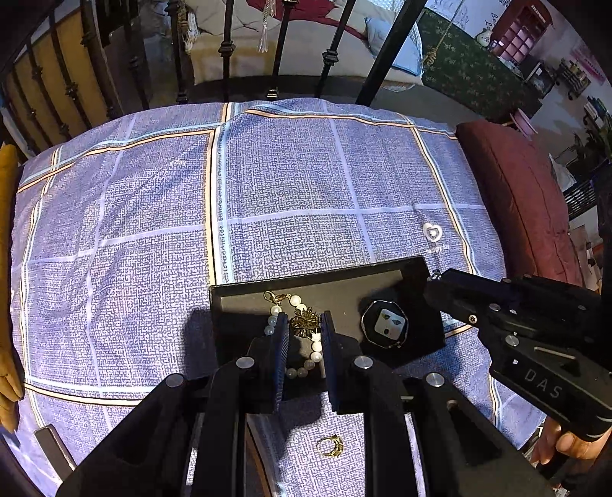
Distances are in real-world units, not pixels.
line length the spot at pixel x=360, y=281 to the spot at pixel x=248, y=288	0.114 m
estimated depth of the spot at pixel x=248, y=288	0.189 m
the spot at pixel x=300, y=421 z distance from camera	0.178 m
